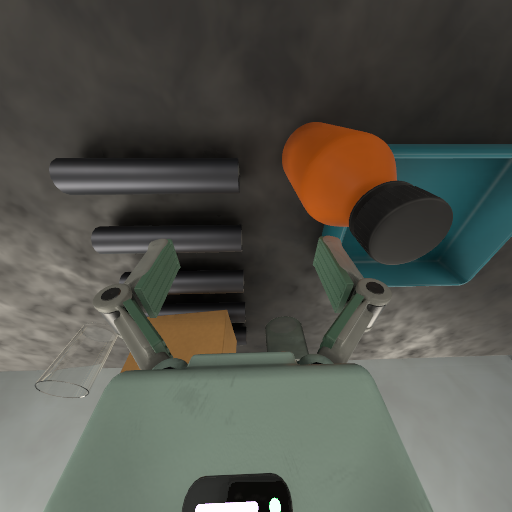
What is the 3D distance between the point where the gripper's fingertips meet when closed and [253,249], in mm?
125

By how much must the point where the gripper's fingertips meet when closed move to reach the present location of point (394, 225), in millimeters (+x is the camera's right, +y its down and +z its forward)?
(57, -8, -65)

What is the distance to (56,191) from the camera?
20.7cm

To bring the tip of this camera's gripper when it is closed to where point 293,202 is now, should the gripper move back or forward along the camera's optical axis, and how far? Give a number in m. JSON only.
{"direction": "forward", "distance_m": 0.087}

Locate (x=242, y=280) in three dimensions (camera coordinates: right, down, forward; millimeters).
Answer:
(-18, 32, 256)

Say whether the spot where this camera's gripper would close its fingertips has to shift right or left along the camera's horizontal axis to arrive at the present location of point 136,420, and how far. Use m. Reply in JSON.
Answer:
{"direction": "left", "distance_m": 0.020}

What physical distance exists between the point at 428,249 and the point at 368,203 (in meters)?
0.030

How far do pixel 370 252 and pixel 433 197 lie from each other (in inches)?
1.03

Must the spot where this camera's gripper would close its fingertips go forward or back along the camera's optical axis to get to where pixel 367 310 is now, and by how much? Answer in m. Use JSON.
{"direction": "back", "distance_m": 0.046}

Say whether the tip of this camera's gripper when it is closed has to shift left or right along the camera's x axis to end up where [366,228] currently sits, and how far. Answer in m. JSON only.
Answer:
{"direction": "right", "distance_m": 0.050}

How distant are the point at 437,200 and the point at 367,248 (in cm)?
2.6

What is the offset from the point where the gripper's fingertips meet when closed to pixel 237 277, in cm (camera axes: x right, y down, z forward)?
(-1.8, 3.1, 12.1)

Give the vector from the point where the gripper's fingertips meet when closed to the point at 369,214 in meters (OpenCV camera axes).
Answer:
(0.051, -0.013, -0.060)

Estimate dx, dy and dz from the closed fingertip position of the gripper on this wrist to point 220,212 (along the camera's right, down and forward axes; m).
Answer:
(-0.035, -0.048, 0.091)

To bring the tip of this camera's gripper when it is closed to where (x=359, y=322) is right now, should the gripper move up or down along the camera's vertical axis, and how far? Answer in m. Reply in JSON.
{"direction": "down", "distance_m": 0.032}

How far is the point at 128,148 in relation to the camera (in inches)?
7.28

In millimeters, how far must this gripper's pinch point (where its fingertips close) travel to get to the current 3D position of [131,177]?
125

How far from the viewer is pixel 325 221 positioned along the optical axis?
0.123m

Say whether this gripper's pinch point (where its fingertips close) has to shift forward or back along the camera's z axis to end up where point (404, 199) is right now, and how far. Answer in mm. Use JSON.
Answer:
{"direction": "back", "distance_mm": 68}

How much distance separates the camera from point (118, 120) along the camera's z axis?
0.172 m
